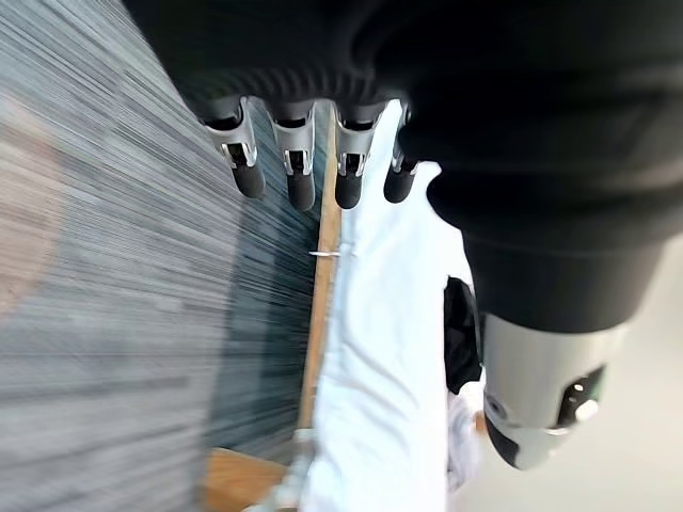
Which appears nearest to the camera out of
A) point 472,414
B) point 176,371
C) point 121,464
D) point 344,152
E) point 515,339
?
point 515,339

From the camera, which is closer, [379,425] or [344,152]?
[344,152]

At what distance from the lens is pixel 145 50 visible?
682 mm

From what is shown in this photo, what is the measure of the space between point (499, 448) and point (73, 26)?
33.25 inches

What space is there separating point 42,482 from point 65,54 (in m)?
0.715

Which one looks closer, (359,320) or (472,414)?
(359,320)

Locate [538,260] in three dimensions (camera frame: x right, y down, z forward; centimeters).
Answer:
(4.0, -0.3, 7.1)

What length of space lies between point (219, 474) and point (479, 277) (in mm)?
953

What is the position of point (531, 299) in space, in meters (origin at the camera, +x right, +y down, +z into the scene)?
(0.044, 0.006, 0.080)

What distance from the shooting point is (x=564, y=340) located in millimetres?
85

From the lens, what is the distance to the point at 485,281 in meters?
0.086

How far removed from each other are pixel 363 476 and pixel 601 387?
0.701 meters

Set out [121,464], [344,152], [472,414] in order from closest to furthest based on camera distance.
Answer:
[344,152], [121,464], [472,414]

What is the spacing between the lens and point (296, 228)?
3.853 ft

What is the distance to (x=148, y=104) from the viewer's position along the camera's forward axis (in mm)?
692

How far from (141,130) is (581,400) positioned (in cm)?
83.2

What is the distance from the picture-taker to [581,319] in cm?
7.9

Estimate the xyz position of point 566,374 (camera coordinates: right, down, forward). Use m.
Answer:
(0.061, 0.028, 0.093)

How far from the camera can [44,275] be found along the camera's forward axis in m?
0.547

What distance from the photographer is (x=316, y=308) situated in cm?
83.7

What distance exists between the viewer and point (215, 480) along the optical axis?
2.699 feet

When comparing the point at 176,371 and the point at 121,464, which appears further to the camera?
the point at 176,371

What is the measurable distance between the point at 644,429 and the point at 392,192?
1730 mm
